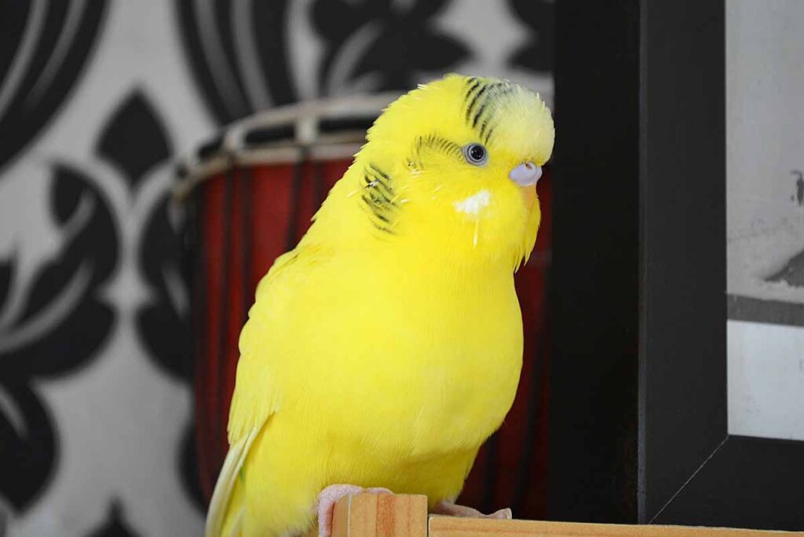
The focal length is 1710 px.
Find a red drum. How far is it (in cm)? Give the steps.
Position in the image: (269, 221)
Edge pixels: (192, 159), (542, 475)
Size in the image = √((542 − 192)² + (475 − 159)²) = 472 px
Actual size ≈ 20.0 cm
Distance = focal length × actual size / size in the image = 1710 × 20.0 / 472 = 72.5 cm
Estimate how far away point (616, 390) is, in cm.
55.2
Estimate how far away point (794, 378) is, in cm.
56.3
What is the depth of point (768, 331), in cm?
56.2
